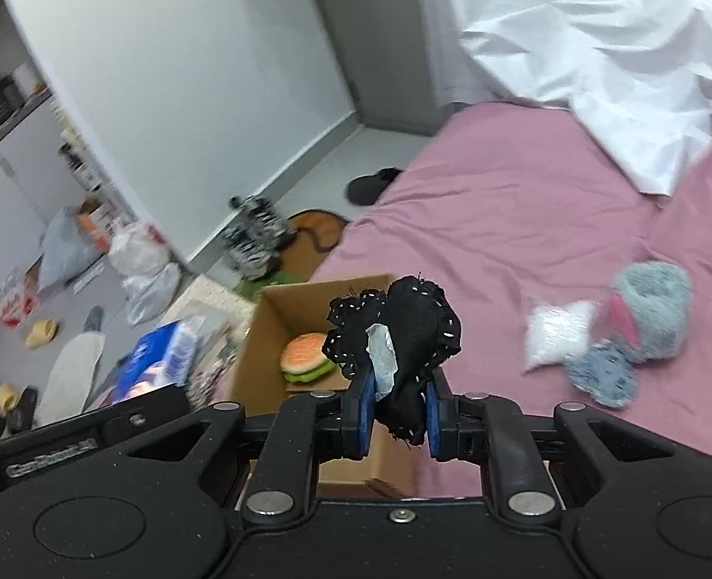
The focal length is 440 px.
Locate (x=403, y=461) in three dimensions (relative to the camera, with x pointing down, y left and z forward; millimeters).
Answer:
(143, -37, 349)

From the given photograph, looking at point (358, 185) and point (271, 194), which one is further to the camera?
point (271, 194)

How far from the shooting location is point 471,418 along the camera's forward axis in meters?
0.10

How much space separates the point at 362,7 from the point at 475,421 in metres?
1.57

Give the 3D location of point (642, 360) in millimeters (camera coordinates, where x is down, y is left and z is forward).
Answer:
(66, -249, 331)

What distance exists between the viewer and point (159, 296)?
4.523 ft

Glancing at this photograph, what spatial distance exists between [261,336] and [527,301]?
10.88 inches

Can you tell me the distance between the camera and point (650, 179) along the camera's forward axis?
45.5 centimetres

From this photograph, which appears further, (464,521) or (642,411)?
(642,411)

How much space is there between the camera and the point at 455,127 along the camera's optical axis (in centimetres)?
69.8

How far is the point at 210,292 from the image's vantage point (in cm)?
134.9

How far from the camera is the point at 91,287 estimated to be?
169.6cm

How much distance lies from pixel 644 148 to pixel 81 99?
4.361 feet

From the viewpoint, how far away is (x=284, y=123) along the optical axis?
1.53 metres

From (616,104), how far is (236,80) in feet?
3.87

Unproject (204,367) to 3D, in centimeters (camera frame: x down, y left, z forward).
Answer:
(20.5, 40.0, 111.6)

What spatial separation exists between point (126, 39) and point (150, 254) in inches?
26.67

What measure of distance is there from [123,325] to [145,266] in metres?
0.27

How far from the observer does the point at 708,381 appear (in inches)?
11.84

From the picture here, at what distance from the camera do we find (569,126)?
1.933 feet

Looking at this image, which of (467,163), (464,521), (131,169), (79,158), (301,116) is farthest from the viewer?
(301,116)

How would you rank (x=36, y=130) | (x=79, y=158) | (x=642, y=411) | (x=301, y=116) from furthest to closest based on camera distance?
(x=36, y=130) > (x=301, y=116) > (x=79, y=158) > (x=642, y=411)

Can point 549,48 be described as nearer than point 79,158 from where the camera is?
Yes
